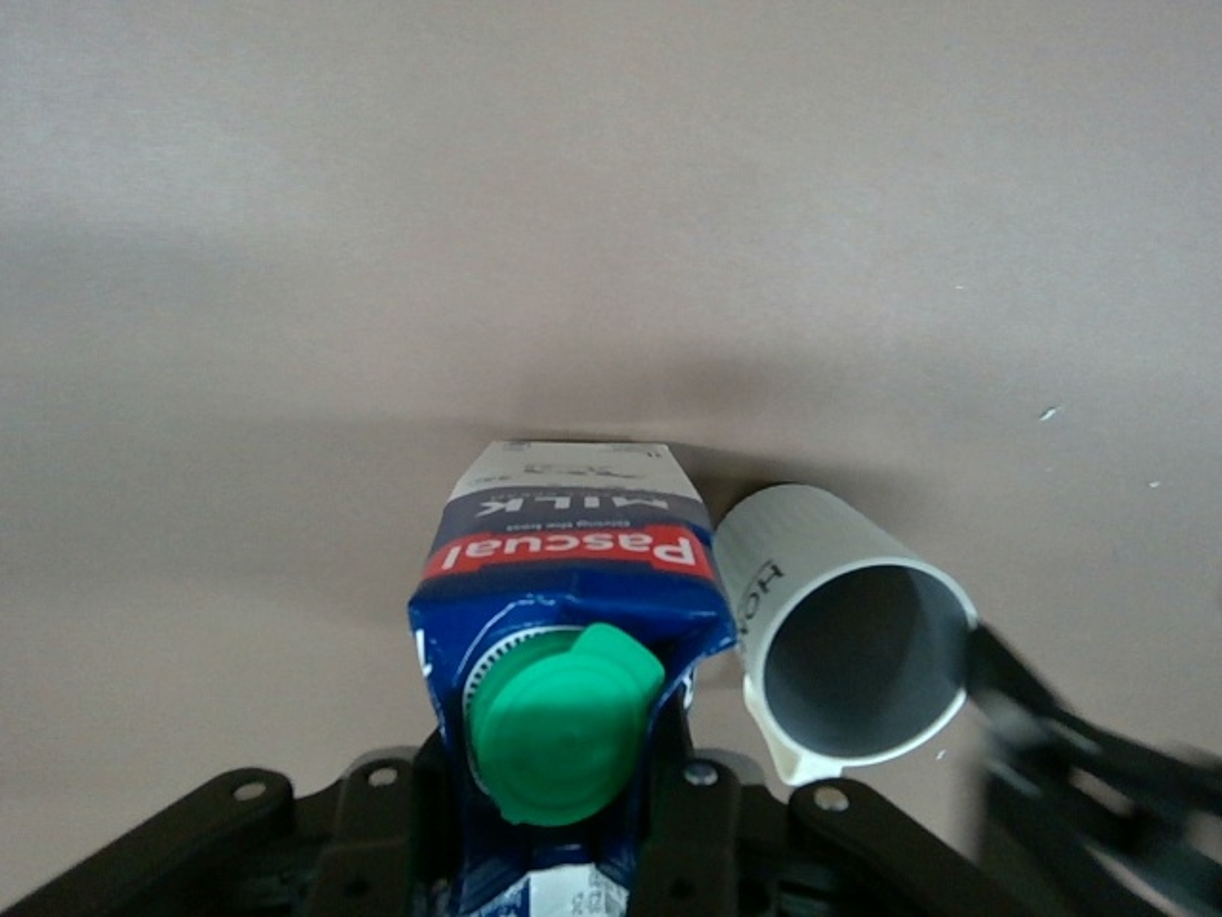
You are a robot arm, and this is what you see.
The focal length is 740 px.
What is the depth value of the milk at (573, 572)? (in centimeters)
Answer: Maybe 13.6 centimeters.
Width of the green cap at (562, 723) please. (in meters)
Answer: Looks like 0.030 meters.
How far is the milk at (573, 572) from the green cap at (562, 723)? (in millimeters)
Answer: My estimate is 27 millimeters.
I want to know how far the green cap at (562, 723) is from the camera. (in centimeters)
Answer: Roughly 12.2 centimeters from the viewpoint.
